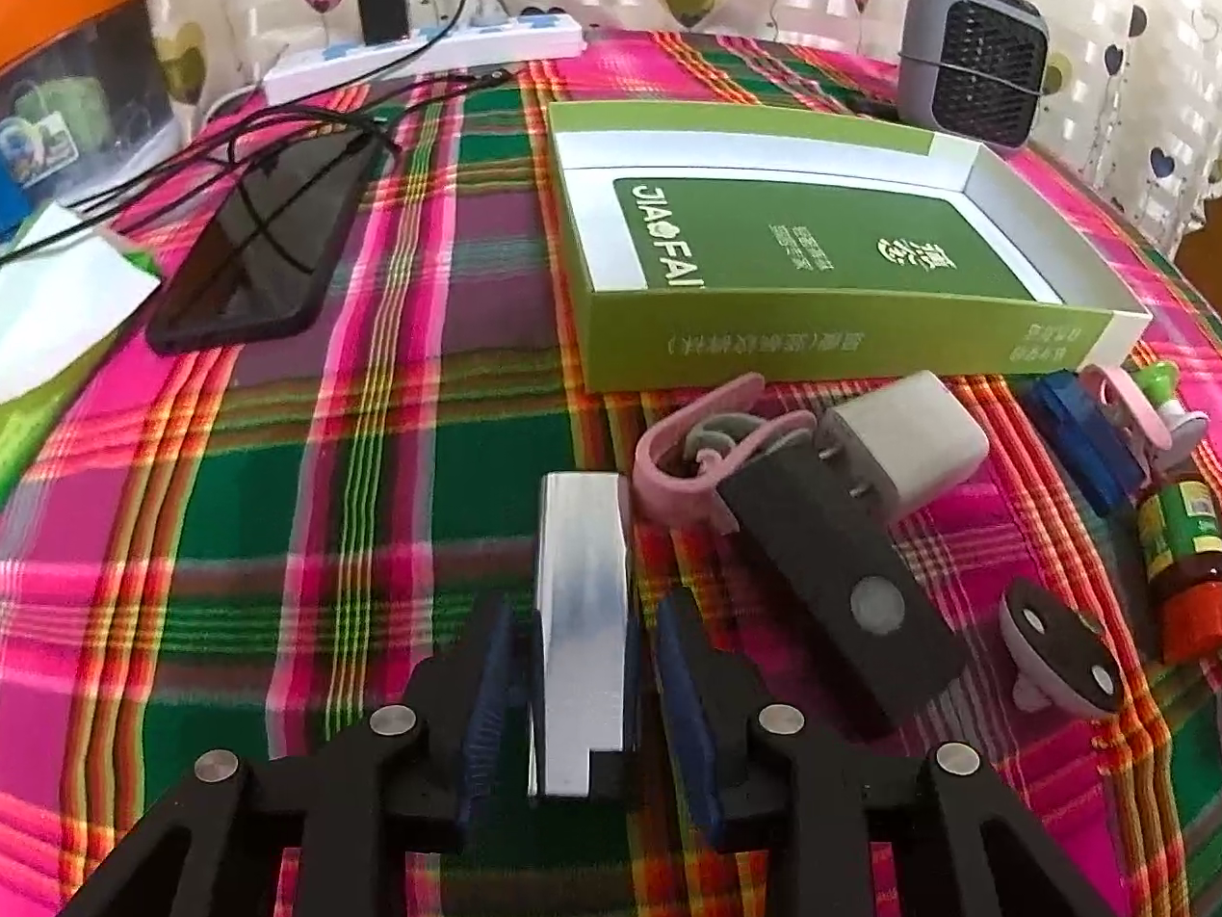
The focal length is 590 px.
If I stand where the camera is, which way do I move my hand to go from the phone to the silver lighter, right or left?
Right.
If the silver lighter were stacked directly on top of the phone, which way would the silver lighter have to shift sideways in the image: right or left?
Left.
Does `assert z(the phone) >= z(the silver lighter)` pass, with z the distance along the camera's optical axis?
Yes.
